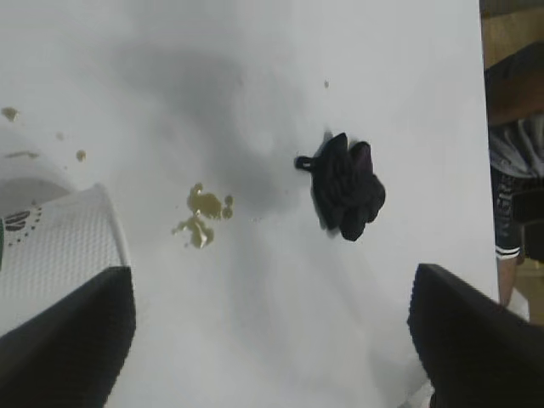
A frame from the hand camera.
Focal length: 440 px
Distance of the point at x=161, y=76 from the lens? 36.6 centimetres
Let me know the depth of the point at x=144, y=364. 36.8 centimetres
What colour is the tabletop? It is a pale greyish white.
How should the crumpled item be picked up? Pinch a raised fold from above and lift it gently, as it looks soft.
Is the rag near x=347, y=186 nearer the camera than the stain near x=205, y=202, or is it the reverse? The stain
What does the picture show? A wrist or gripper camera looks down at a pale surface with yellowish-brown spills, a crumpled black item and a white ridged object at the left, with two dark gripper fingers at the bottom.
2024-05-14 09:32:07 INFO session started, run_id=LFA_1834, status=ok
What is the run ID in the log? LFA_1834
